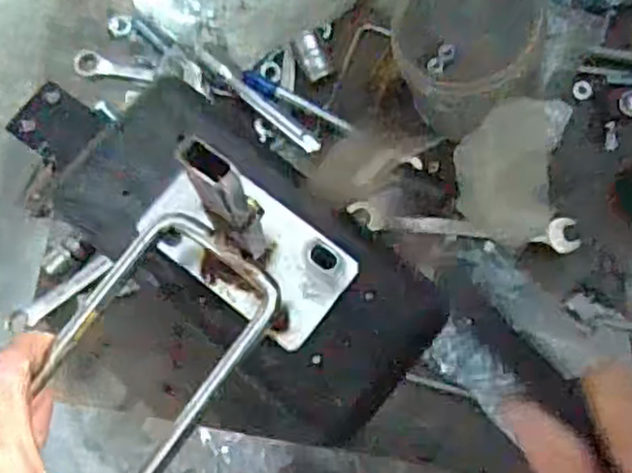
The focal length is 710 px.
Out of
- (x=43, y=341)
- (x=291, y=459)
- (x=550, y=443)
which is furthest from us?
(x=291, y=459)

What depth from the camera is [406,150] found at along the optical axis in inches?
21.20

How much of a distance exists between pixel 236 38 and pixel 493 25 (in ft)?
0.645

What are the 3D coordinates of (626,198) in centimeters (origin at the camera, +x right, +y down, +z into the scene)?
(23.6, -2.9, 53.6)

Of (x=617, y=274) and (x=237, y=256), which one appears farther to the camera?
(x=617, y=274)

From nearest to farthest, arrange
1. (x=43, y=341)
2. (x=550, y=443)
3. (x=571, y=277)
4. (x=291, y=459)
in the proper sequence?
(x=550, y=443) < (x=43, y=341) < (x=571, y=277) < (x=291, y=459)

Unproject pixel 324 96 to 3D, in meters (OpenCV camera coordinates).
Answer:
(0.007, -0.109, 0.552)

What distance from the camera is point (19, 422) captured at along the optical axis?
298 millimetres

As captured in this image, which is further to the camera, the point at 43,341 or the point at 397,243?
the point at 397,243

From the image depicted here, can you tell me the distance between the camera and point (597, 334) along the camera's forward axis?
19.59 inches

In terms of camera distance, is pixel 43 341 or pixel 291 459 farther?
pixel 291 459

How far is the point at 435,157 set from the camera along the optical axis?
0.536 metres

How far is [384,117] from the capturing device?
0.546 meters

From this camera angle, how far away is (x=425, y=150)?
21.14 inches

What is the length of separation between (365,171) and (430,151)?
0.052 metres

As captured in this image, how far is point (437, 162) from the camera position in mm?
534

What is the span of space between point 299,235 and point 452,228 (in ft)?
0.539

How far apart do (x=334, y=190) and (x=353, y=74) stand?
0.097 m

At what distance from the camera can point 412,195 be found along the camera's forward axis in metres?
0.529

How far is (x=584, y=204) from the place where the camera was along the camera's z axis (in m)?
0.535

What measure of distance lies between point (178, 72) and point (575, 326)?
0.344 m

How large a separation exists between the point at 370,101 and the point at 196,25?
0.147m

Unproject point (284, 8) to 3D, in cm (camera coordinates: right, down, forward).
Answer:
(-2.4, -17.8, 55.1)
